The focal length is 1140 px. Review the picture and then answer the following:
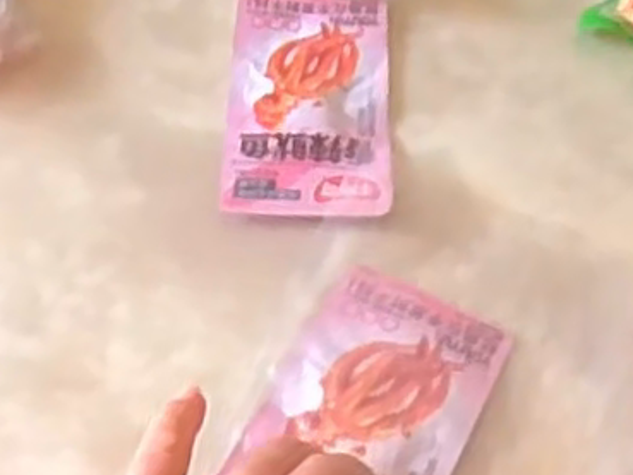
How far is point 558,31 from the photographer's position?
560mm

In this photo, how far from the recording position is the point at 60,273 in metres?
0.465

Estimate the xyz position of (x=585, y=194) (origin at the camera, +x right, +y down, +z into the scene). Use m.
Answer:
(0.120, -0.019, 0.503)

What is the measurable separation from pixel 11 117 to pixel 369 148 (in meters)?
0.161

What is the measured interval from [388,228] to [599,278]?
0.298 ft

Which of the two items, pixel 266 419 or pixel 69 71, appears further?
pixel 69 71

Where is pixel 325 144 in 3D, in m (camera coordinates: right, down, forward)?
(0.004, -0.041, 0.502)

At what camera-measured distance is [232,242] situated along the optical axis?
477 millimetres

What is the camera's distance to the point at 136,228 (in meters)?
0.480

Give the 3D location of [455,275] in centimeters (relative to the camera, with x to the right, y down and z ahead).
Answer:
(5.8, 1.6, 47.3)

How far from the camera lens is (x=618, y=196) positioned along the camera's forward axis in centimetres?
50.3

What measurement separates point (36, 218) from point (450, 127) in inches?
7.39

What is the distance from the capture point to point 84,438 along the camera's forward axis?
16.68 inches

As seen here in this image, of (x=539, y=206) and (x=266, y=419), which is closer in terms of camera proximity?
(x=266, y=419)

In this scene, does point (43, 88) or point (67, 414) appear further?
point (43, 88)

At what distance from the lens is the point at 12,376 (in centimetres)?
43.7

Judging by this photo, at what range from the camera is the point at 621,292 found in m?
0.473

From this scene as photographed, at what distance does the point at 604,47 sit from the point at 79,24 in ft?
0.841

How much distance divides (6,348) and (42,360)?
1.5 cm

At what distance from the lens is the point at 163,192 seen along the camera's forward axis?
1.614 ft

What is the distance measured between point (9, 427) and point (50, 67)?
0.180 metres
